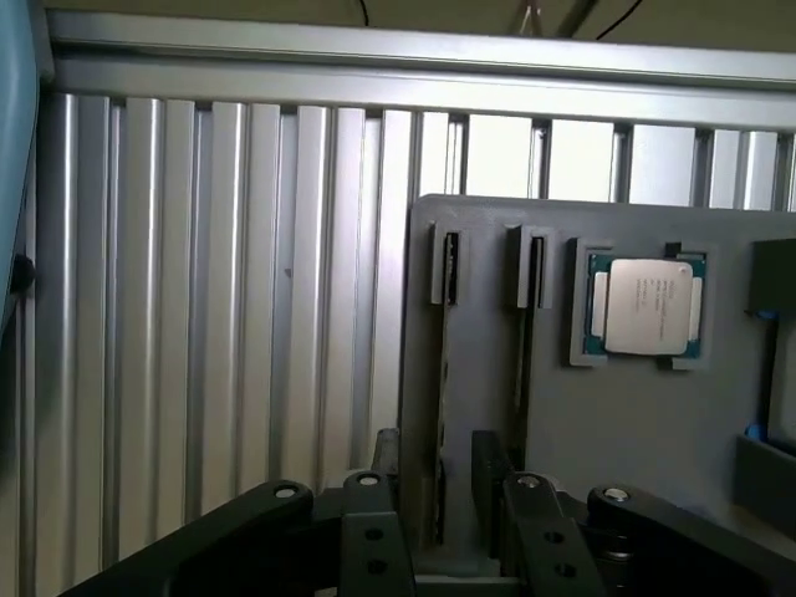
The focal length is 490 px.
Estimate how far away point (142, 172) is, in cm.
23.1
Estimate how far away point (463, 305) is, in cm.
22.9
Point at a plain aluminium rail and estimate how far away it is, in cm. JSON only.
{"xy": [172, 36], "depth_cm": 22.5}
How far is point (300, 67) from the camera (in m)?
0.231
